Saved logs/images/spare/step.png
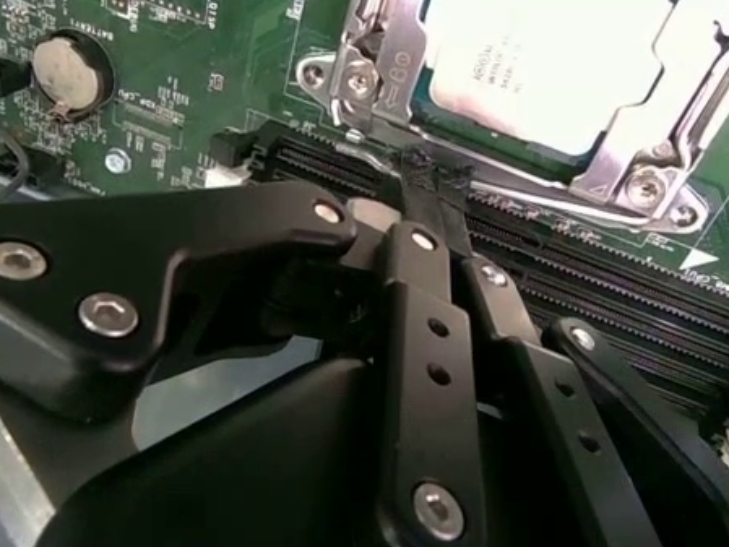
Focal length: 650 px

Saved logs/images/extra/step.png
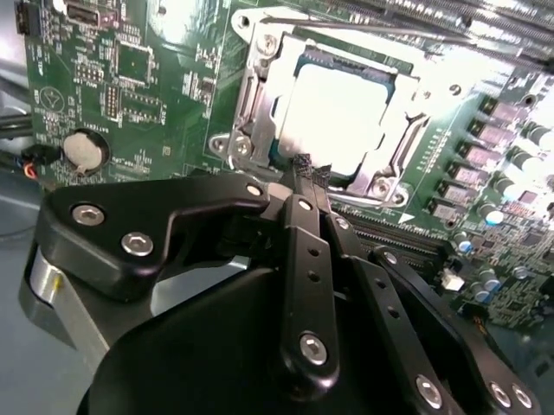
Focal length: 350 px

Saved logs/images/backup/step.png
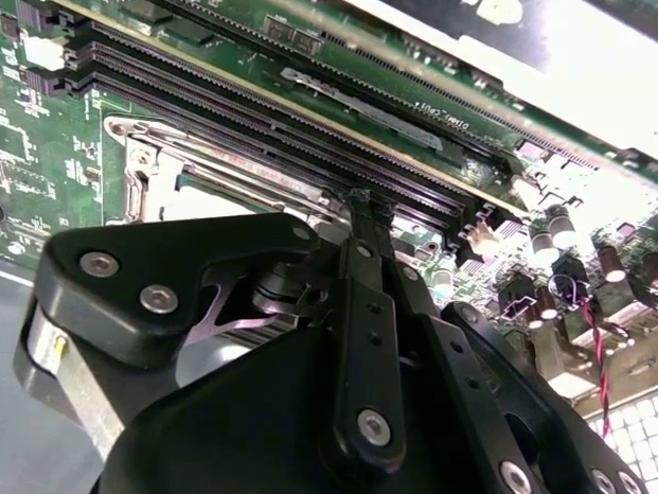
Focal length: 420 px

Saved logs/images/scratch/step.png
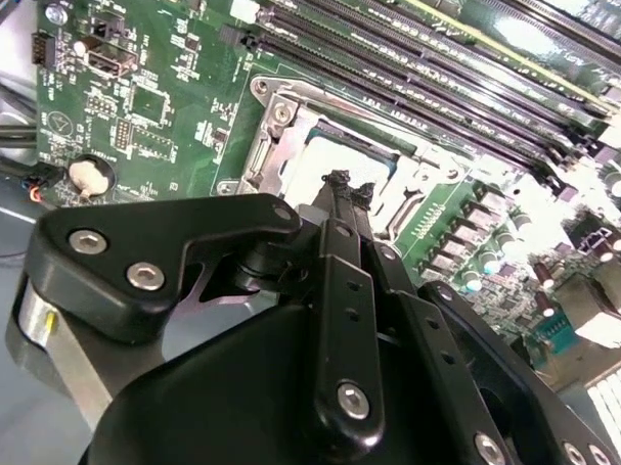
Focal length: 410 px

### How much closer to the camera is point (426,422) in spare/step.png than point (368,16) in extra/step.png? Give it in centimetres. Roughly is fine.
6 cm.

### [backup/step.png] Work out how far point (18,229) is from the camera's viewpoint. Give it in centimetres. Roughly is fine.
Approx. 21 cm.

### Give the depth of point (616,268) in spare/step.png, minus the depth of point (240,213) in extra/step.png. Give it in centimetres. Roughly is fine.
6 cm.

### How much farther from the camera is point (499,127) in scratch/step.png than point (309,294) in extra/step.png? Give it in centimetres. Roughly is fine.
9 cm.

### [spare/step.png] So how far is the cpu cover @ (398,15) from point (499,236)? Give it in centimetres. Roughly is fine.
Approx. 6 cm.

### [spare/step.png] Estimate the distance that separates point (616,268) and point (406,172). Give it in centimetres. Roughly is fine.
Approx. 6 cm.

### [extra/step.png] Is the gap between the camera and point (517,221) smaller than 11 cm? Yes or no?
No.

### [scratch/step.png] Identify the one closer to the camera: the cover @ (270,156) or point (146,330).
Point (146,330).

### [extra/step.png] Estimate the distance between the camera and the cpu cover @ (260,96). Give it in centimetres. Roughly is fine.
Approx. 15 cm.

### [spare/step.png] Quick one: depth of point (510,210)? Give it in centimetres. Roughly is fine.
Approx. 16 cm.

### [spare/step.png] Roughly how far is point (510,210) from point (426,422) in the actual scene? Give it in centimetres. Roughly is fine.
Approx. 10 cm.

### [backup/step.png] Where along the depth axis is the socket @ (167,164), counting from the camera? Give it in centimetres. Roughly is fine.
Approx. 15 cm.

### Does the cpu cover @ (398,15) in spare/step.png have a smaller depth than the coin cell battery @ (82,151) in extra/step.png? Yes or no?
Yes.

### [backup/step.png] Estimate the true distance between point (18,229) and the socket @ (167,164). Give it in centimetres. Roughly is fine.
Approx. 11 cm.

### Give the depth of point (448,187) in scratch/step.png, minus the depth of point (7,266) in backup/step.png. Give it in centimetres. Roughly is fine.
-3 cm.

